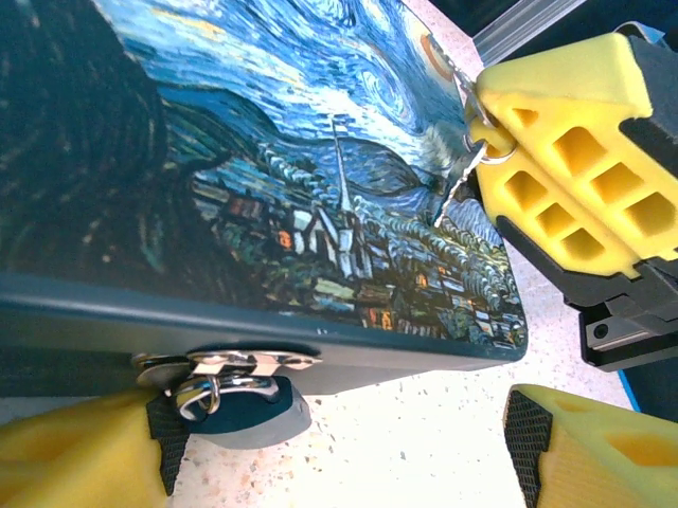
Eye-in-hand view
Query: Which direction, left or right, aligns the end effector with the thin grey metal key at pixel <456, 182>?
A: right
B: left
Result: A: right
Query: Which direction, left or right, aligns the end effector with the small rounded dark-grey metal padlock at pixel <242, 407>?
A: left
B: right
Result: A: left
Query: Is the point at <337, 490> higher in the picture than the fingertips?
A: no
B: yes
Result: A: no
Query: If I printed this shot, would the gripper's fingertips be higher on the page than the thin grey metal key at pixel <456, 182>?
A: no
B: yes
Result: A: no
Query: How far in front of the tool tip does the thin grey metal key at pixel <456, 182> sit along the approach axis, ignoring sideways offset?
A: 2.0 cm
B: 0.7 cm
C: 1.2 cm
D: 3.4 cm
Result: D: 3.4 cm
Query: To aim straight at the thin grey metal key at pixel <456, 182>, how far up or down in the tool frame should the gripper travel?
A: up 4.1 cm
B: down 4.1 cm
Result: A: up 4.1 cm
